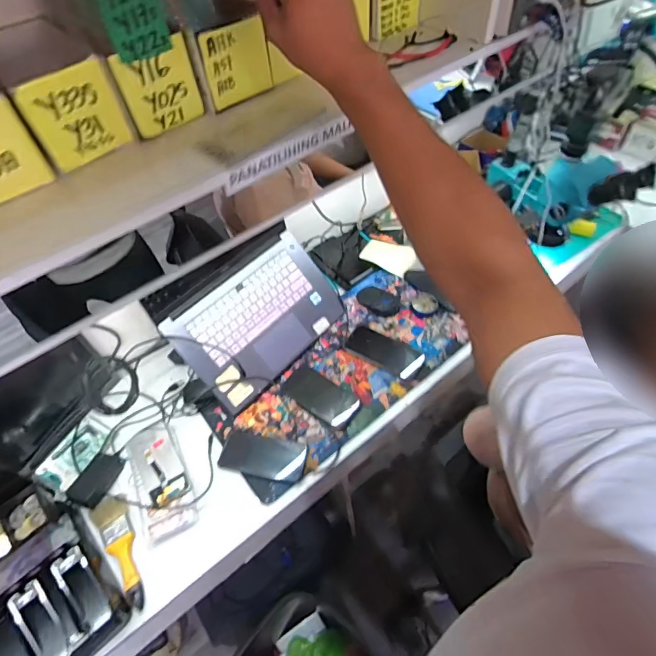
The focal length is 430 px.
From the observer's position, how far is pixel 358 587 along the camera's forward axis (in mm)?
1294

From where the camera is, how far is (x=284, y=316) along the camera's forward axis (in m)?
0.931

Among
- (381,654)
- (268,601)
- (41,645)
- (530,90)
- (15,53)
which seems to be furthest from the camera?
(381,654)

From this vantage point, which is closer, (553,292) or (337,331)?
(553,292)

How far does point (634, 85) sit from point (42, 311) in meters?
1.649

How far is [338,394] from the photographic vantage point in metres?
0.860

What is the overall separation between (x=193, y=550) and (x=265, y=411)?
0.274 metres

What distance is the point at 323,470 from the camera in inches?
30.55

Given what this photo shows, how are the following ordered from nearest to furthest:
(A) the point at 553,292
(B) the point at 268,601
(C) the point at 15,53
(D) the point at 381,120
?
(A) the point at 553,292 < (D) the point at 381,120 < (C) the point at 15,53 < (B) the point at 268,601

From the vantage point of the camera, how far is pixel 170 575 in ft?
2.299

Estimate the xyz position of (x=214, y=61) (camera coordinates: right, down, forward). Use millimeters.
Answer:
(-133, -313, 498)

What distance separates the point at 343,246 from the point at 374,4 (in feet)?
1.956

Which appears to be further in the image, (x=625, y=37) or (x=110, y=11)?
(x=625, y=37)

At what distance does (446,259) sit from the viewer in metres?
0.373

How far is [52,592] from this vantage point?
678 millimetres

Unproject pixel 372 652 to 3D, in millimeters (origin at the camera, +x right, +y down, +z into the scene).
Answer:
(126, 918, 1203)

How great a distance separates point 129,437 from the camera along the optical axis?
84.7cm

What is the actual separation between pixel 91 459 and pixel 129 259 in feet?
1.609

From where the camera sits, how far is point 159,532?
723 millimetres

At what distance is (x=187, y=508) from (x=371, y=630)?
2.717 ft

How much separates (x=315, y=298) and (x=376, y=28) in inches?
20.14

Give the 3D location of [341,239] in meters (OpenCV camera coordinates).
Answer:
(0.038, -0.238, 1.144)

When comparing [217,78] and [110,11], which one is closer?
[110,11]
